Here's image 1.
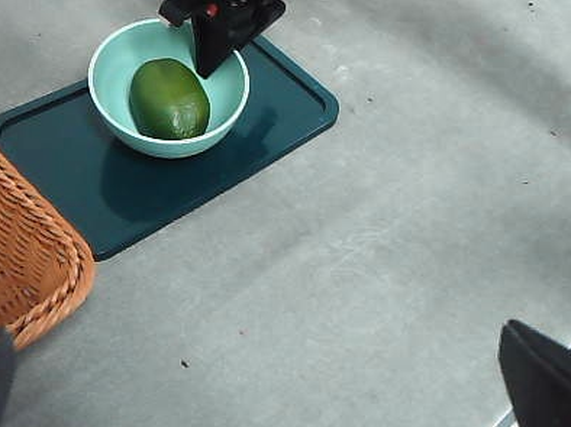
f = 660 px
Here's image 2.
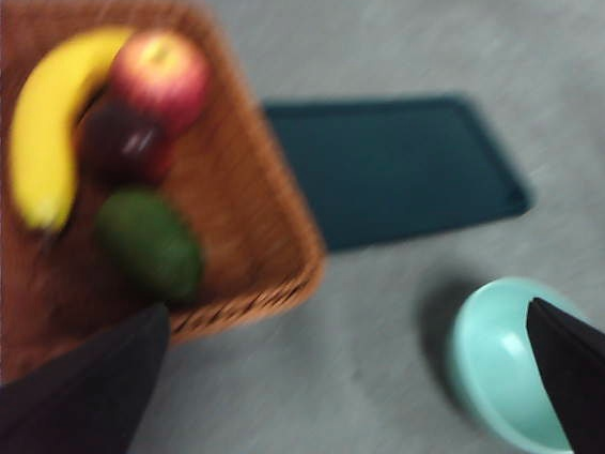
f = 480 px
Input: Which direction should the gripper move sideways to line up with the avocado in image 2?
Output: Left.
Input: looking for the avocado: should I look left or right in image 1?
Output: Left.
